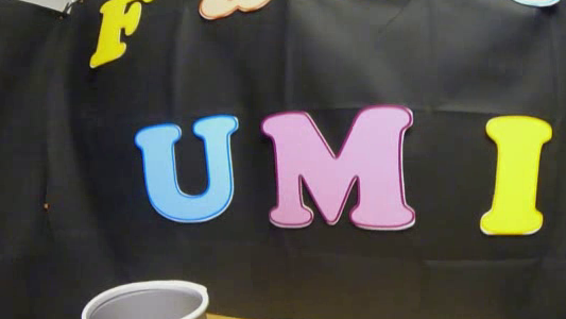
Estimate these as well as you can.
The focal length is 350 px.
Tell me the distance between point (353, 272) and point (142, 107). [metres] 0.794 m.
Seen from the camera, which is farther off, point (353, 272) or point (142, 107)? Point (142, 107).
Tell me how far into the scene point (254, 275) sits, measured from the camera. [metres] 0.831 m.
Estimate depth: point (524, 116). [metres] 0.598 m.
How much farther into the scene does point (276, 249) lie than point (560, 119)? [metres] 0.240 m.
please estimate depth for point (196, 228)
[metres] 0.885 m.
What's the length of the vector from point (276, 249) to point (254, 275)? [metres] 0.113 m.
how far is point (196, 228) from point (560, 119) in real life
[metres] 0.955 m.
